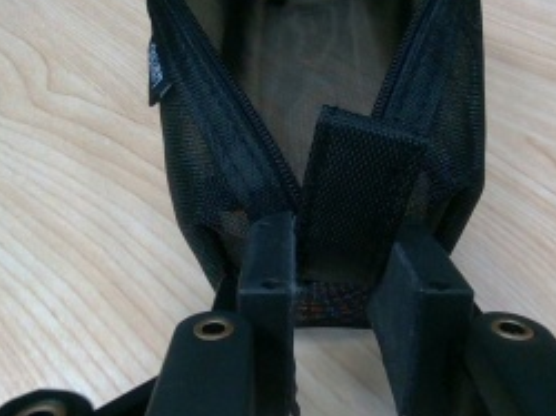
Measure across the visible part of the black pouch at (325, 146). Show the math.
Physical size ≈ 6.4 cm
Edge pixels: (165, 146), (483, 146)
Size in the image = 483 - 165 = 318 px
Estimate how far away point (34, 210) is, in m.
0.190
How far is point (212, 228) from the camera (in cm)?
9.8
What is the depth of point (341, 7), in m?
0.251
